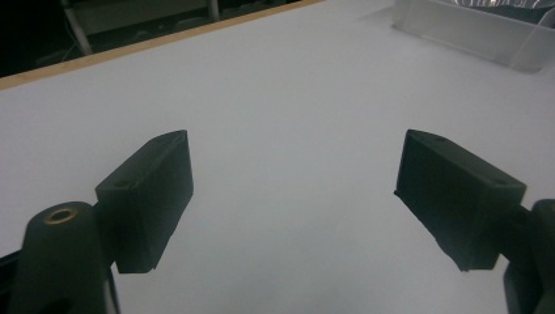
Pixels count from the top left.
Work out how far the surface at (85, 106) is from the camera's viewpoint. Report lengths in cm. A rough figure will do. 28
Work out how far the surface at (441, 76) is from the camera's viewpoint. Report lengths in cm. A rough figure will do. 35
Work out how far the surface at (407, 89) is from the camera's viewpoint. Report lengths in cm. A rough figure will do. 32
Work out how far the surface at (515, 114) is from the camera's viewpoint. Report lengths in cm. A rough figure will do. 29
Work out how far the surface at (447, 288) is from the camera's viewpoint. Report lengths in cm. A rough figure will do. 16
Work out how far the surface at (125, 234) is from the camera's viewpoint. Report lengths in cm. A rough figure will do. 7
